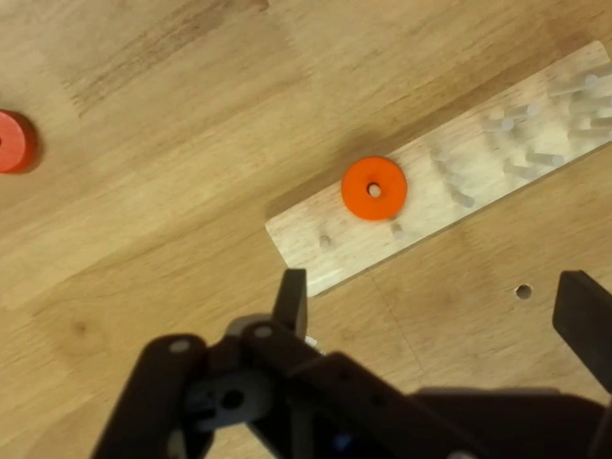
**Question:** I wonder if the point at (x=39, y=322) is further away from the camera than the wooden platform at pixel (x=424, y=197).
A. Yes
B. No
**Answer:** A

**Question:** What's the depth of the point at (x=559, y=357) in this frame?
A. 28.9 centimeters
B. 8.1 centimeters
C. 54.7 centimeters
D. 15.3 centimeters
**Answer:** A

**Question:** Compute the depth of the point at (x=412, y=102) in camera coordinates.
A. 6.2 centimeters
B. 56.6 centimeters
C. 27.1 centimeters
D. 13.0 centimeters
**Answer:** C

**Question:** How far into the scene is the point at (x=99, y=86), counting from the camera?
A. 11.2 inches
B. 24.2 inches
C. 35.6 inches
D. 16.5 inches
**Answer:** A

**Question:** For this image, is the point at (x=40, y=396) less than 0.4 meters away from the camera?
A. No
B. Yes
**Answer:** B

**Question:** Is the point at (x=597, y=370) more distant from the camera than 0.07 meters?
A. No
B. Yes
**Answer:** B

